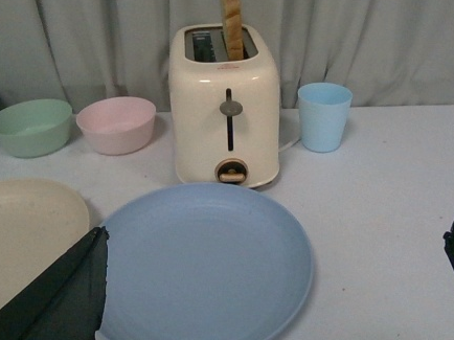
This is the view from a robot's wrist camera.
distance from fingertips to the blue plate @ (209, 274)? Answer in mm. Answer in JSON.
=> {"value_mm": 337}
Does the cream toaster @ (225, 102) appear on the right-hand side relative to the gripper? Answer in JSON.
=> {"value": false}
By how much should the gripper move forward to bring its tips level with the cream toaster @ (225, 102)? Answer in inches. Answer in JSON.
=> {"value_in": 13.0}
